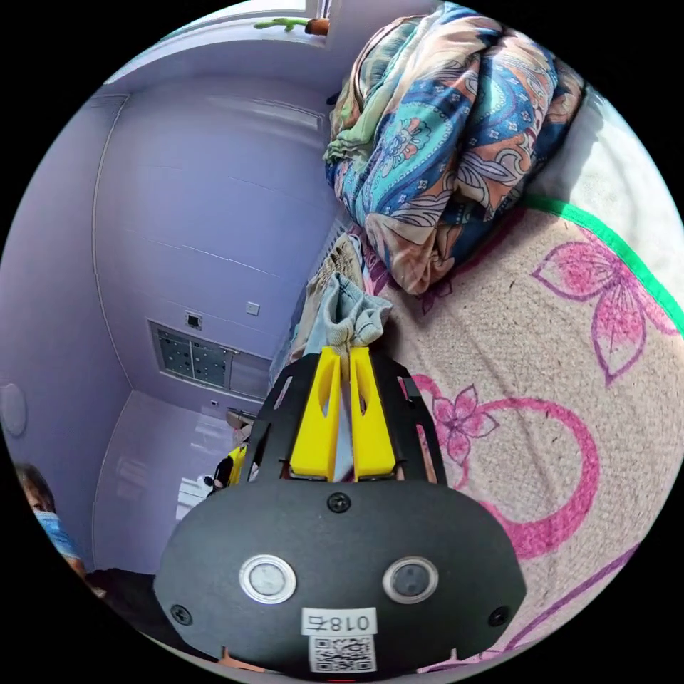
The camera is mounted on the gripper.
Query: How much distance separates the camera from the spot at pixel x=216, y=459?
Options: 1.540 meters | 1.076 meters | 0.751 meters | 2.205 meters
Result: 2.205 meters
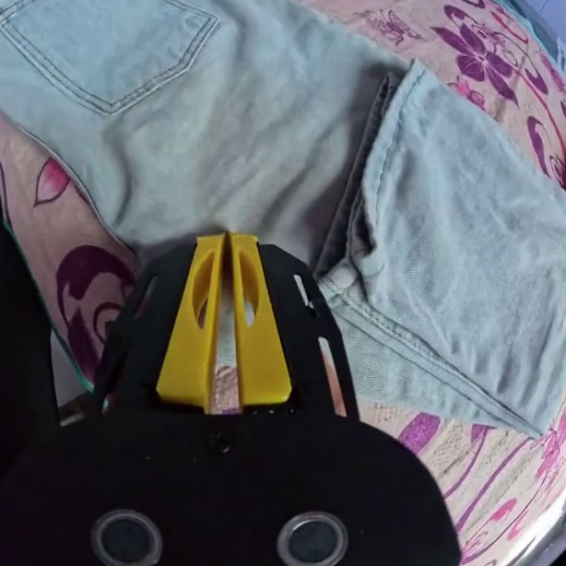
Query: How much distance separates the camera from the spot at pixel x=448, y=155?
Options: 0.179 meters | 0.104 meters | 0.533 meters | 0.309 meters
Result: 0.179 meters
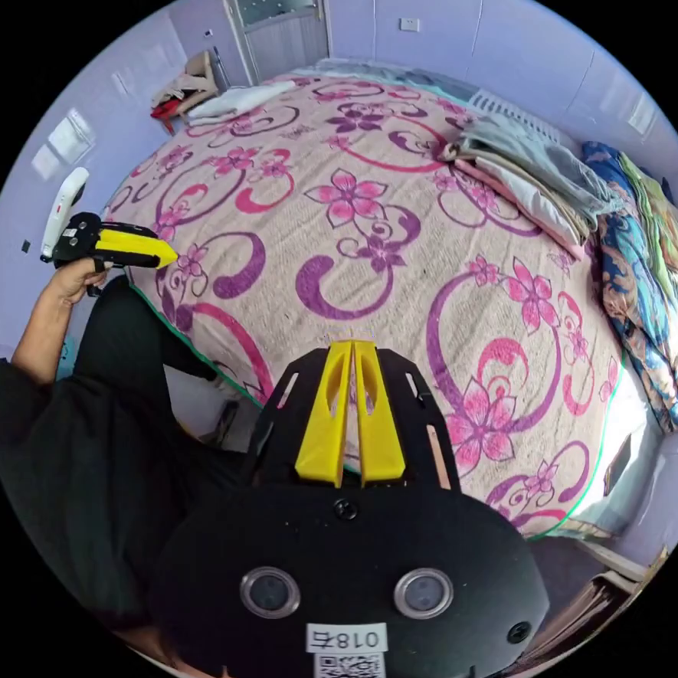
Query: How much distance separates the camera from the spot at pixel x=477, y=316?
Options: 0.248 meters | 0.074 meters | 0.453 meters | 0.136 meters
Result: 0.248 meters
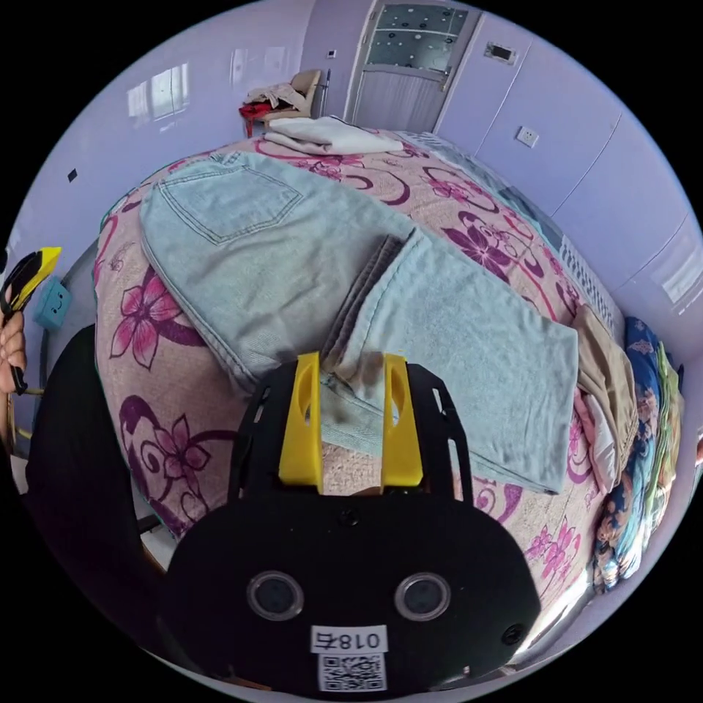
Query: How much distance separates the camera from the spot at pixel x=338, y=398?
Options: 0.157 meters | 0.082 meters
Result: 0.157 meters
